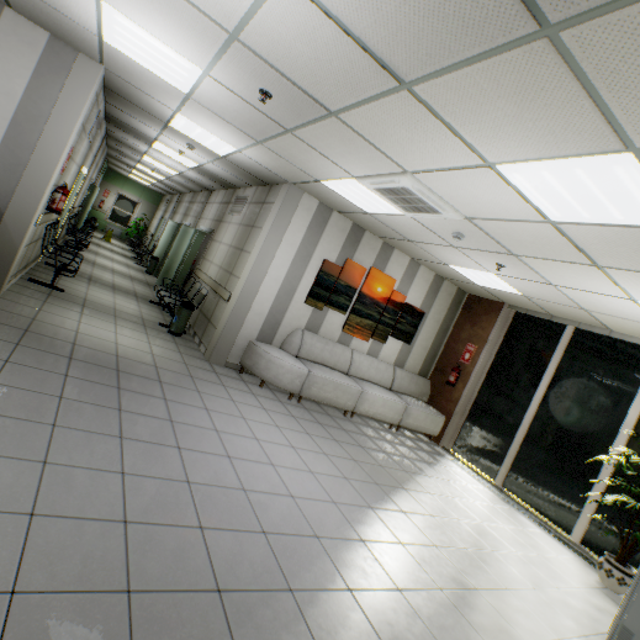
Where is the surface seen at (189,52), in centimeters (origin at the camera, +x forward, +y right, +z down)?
(347, -120, -246)

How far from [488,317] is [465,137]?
248 inches

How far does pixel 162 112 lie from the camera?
5.77 metres

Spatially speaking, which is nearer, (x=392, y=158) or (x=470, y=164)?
(x=470, y=164)

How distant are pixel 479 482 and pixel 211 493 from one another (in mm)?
5538

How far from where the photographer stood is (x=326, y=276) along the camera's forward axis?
284 inches

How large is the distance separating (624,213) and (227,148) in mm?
5277

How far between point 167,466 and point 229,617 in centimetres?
135

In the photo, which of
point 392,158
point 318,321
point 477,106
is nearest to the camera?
point 477,106

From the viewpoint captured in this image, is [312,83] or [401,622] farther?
[312,83]

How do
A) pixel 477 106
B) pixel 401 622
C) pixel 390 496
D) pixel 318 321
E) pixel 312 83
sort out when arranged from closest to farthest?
pixel 477 106 → pixel 401 622 → pixel 312 83 → pixel 390 496 → pixel 318 321

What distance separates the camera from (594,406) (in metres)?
6.61

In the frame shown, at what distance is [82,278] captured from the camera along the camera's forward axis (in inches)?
329

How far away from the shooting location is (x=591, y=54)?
1.76 metres

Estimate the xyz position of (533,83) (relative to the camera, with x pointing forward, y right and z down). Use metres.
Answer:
(2.08, 1.15, -1.29)

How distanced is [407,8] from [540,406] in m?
7.13

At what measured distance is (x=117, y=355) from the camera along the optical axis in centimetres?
503

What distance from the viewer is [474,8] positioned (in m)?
1.78

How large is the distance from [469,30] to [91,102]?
18.4 ft

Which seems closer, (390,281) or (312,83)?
(312,83)

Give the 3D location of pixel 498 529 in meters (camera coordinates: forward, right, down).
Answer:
(5.32, 2.32, 2.71)

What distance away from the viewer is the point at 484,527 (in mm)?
5167

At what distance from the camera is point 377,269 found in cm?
770
